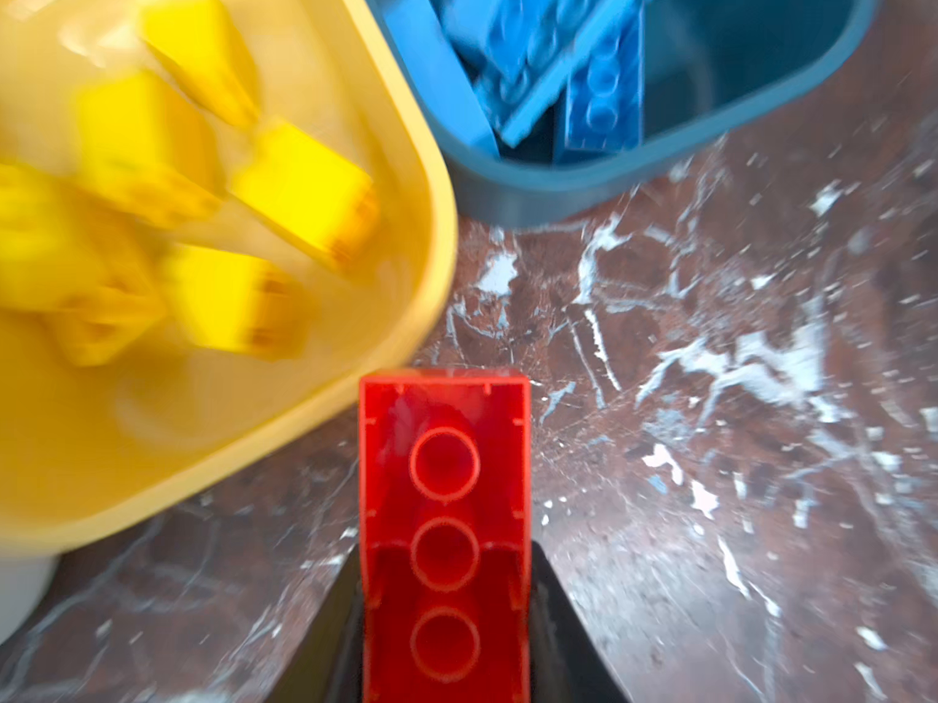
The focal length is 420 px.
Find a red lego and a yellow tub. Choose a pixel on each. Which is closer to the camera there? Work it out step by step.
Red lego: pixel (443, 422), depth ≈ 7.4 cm
Yellow tub: pixel (34, 453), depth ≈ 13.7 cm
Comparison: 7.4 < 13.7
Closer: red lego
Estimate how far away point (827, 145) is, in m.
0.197
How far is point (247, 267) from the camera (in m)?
0.149
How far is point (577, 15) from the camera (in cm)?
15.6
